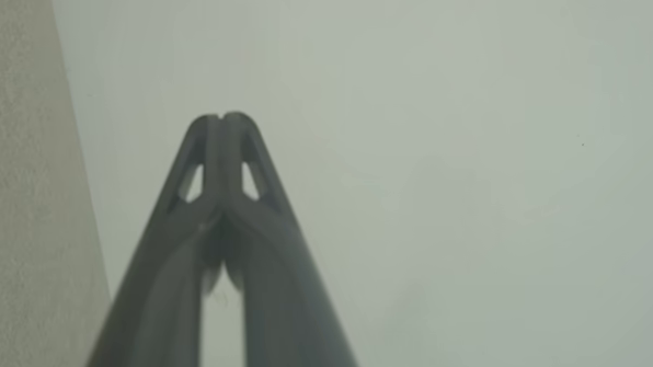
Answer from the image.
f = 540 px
As far as I can tell, the point at (258, 26) is 0.610 m from the camera.
Relative to the camera, the point at (511, 334) sits at a depth of 1.022 m.
In this image, the depth of the point at (518, 330) is roughly 1.017 m.
The distance between the camera and the point at (479, 91) comes out to 0.713 m.
The point at (294, 151) has a depth from the camera of 0.749 m.
